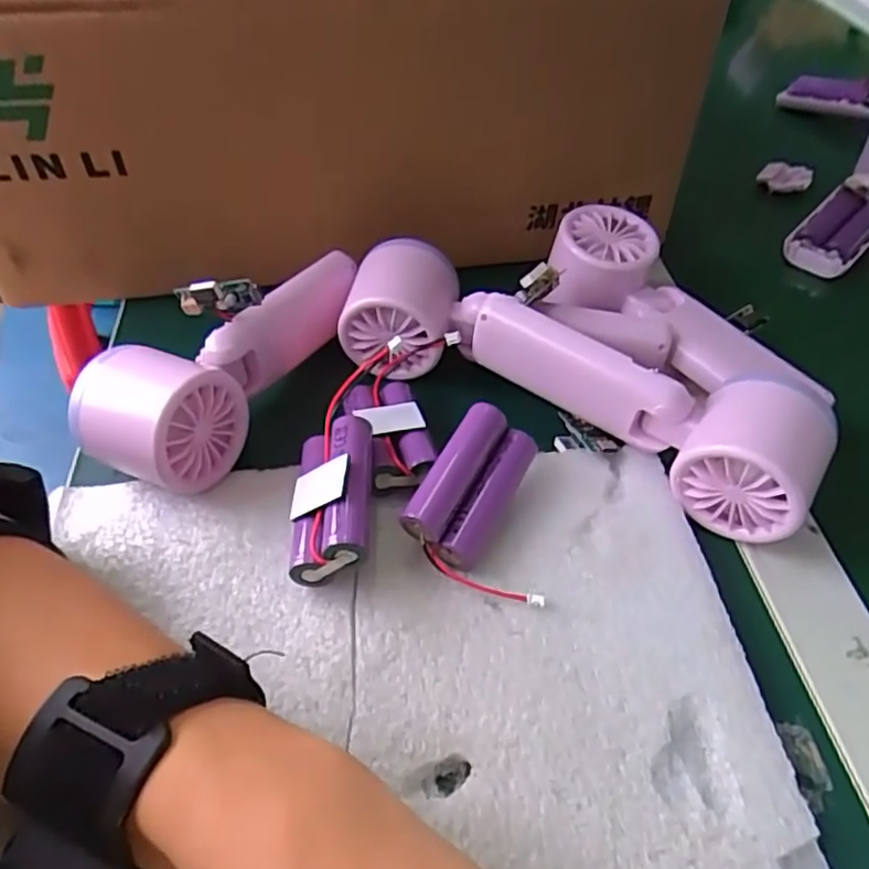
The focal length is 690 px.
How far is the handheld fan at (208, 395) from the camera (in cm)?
34.0
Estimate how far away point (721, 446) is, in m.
0.298
